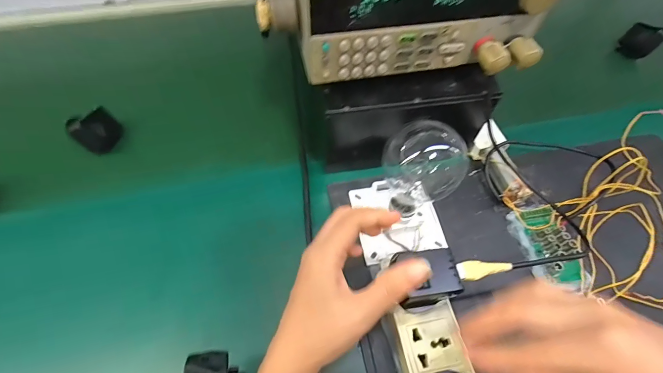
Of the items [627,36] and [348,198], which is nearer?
[348,198]

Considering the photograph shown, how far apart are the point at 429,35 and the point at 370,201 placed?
0.176 m

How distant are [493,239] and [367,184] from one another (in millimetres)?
148

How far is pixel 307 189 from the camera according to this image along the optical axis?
14.89 inches

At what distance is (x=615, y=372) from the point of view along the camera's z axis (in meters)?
0.160

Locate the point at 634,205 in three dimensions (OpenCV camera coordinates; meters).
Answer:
(0.304, 0.019, 0.331)

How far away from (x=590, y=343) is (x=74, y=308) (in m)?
0.913

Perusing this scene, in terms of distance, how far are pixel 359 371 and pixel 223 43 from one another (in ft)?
1.780

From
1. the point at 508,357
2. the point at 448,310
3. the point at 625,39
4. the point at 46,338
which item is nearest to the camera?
the point at 508,357

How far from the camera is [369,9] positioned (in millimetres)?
263

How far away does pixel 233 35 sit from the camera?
57.7cm

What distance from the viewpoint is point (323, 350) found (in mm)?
207

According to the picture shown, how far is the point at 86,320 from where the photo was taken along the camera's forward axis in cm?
74.5

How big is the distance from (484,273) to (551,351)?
0.276 feet

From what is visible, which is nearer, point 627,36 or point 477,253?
point 477,253

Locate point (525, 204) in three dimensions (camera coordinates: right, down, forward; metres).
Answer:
(0.221, 0.020, 0.377)

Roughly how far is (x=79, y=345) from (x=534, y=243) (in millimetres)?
930

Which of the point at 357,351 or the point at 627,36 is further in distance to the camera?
the point at 627,36

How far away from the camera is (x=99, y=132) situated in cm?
39.2

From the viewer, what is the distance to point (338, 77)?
11.59 inches

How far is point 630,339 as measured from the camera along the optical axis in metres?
0.162

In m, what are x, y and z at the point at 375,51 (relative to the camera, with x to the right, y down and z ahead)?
(0.038, -0.116, 0.283)

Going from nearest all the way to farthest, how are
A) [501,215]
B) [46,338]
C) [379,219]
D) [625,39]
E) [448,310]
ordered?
[379,219], [448,310], [501,215], [625,39], [46,338]
